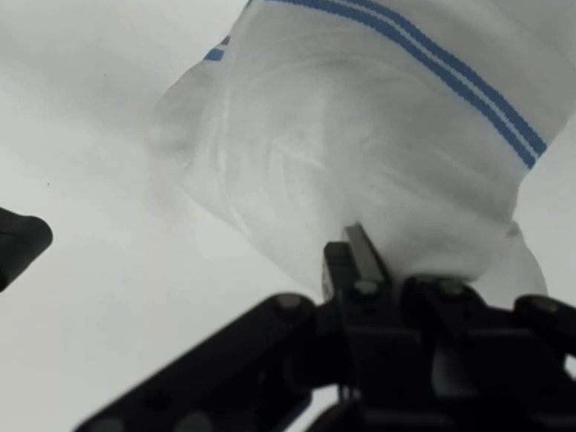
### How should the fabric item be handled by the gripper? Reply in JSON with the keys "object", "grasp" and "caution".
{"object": "white cloth with blue stripes", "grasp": "pinch a raised fold between the fingers", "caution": "lift slowly so the loose fabric does not snag in the gripper joints"}

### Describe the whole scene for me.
A black jointed gripper reaches in from the bottom of the view and meets a bunched white cloth with blue stripes. The background is a plain, pale surface. Part of a dark, rounded object shows at the left edge.

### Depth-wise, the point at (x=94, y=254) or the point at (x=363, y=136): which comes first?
the point at (x=363, y=136)

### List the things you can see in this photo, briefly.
Striped cloth, black gripper, white surface, dark object at left edge

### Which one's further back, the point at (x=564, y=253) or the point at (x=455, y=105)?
the point at (x=564, y=253)

